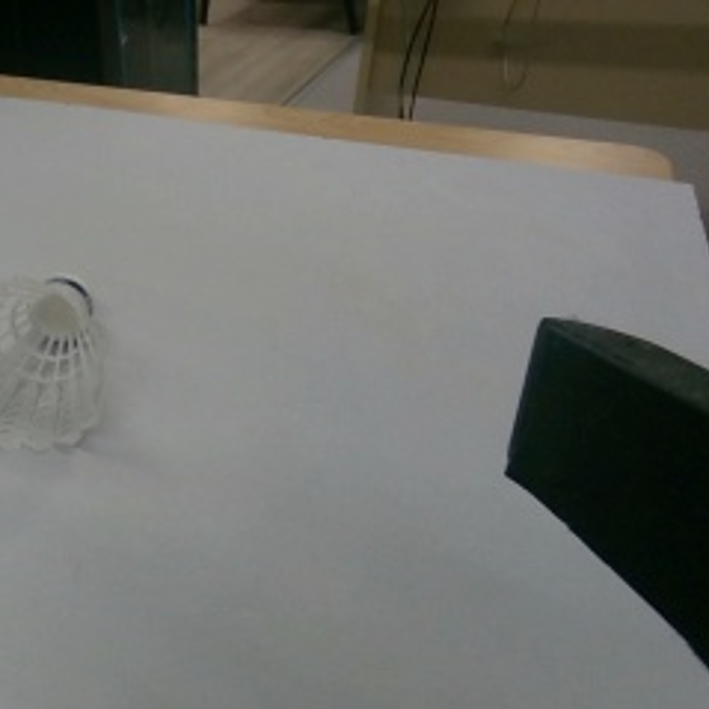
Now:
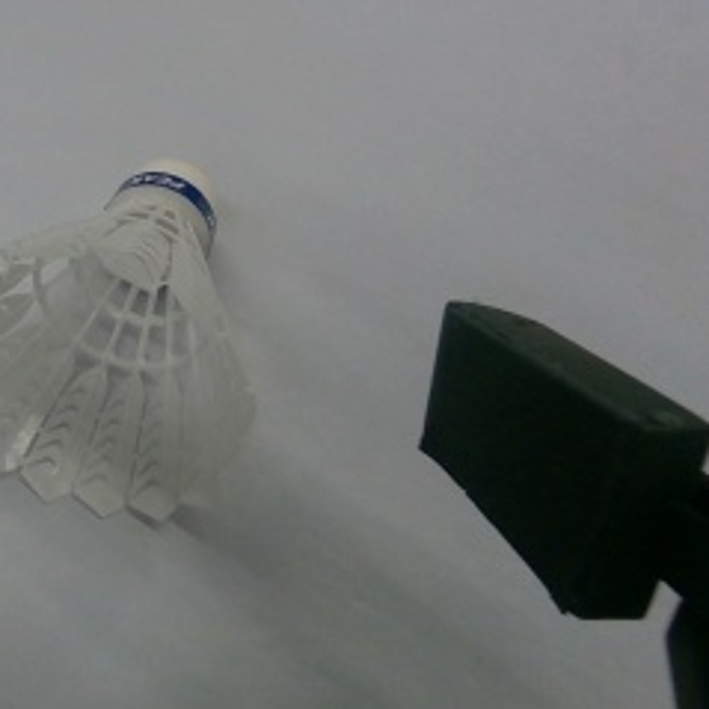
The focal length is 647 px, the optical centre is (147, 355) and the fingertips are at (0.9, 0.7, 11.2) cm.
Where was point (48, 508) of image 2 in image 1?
[8, 455]
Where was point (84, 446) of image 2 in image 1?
[27, 422]
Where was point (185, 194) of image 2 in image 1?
[75, 292]
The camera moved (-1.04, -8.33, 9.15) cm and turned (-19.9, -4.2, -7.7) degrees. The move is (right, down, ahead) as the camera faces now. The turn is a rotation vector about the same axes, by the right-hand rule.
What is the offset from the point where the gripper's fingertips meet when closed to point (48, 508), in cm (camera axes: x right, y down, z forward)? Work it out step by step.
Match in image 1: (8, 455)
Lens distortion: small
With the camera's turn undone = (8, 455) rotated by (19.9, 4.2, 7.7) degrees = (59, 212)
Shift in y = 212 - 508 = -296 px
Pixels from centre = 212 - 355 = -143 px
Depth = (focal length * move down - pixels from centre * move ahead) / shift = (647 * (-8.33) - (-143) * 9.15) / (-296) = (-5389.51 - (-1308.45)) / (-296) = -4081.06 / (-296) = 13.8 cm
Right of the camera = (x - centre x) * depth / focal length = (48 - 147) * 13.8 / 647 = -2.1 cm
Down from the camera = (y - centre y) * depth / focal length = (508 - 355) * 13.8 / 647 = 3.3 cm
From the fingertips = (right, down, depth) - fingertips = (-2.1, 3.3, 13.8) - (0.9, 0.7, 11.2) = (-3.0, 2.6, 2.6) cm
Between the fingers? no
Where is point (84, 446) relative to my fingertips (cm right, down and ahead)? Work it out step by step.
Match in image 1: (27, 422)
Lens distortion: small
With the camera's turn undone = (27, 422) rotated by (19.9, 4.2, 7.7) degrees = (80, 181)
Shift in y = 181 - 446 = -265 px
Pixels from centre = 181 - 355 = -174 px
Depth = (focal length * move down - pixels from centre * move ahead) / shift = (647 * (-8.33) - (-174) * 9.15) / (-265) = (-5389.51 - (-1592.1)) / (-265) = -3797.41 / (-265) = 14.3 cm
Right of the camera = (x - centre x) * depth / focal length = (84 - 147) * 14.3 / 647 = -1.4 cm
Down from the camera = (y - centre y) * depth / focal length = (446 - 355) * 14.3 / 647 = 2.0 cm
From the fingertips = (right, down, depth) - fingertips = (-1.4, 2.0, 14.3) - (0.9, 0.7, 11.2) = (-2.3, 1.3, 3.1) cm
Between the fingers? no
